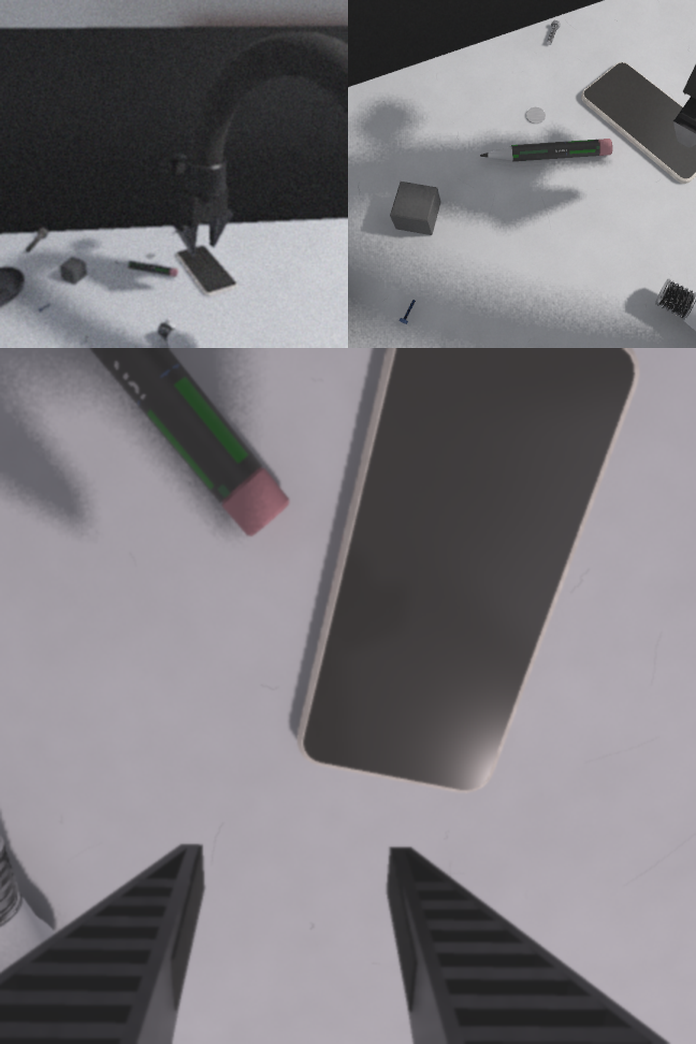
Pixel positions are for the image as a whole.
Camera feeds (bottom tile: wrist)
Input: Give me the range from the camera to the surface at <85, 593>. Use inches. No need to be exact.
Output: 8 in
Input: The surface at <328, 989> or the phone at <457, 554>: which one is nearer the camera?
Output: the phone at <457, 554>
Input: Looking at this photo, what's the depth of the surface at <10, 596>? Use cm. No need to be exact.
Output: 20 cm
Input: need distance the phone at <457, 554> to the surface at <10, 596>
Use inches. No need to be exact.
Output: 6 in
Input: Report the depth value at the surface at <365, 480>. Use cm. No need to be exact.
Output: 18 cm
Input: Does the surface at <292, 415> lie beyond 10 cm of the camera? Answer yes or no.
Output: yes
